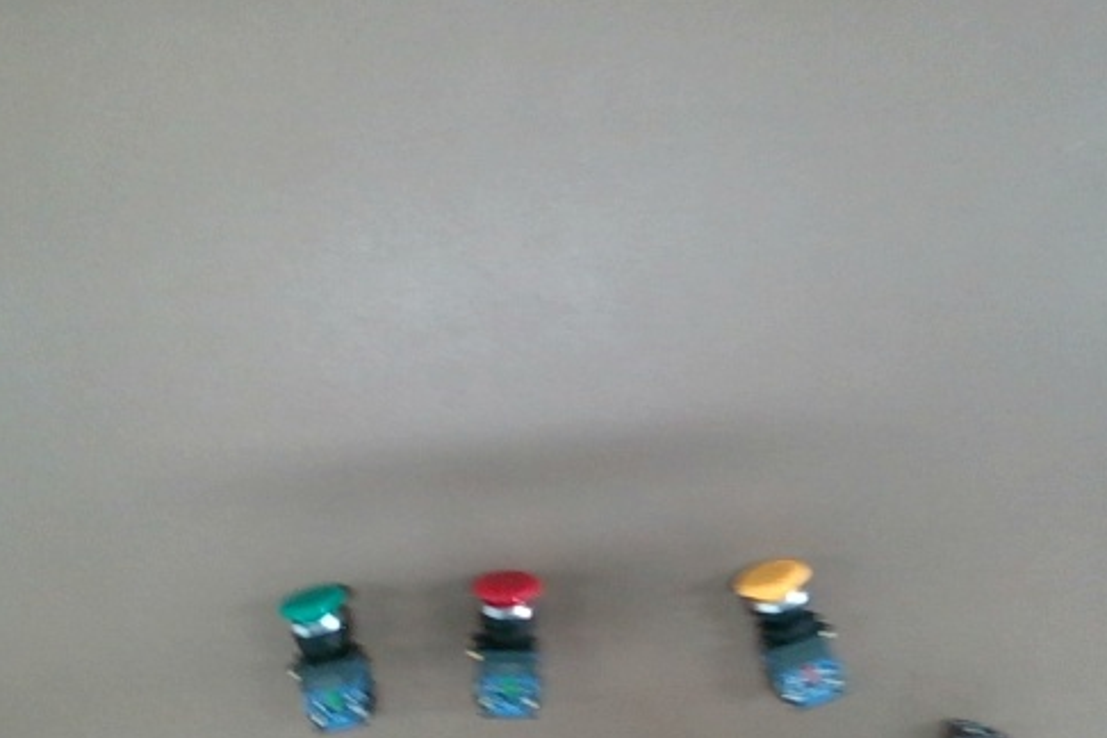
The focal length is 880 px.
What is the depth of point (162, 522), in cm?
51.3
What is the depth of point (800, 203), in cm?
48.9
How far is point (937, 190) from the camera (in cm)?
48.8
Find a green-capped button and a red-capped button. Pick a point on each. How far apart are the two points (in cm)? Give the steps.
Green-capped button: pixel (317, 602), depth ~ 49.8 cm
Red-capped button: pixel (506, 586), depth ~ 49.8 cm
Offset in the image plane ~ 10.7 cm
Depth offset = 49.8 - 49.8 = 0.0 cm
Straight-line distance = sqrt(offset in the image plane**2 + depth offset**2) = sqrt(10.7**2 + 0.0**2) = 10.7 cm
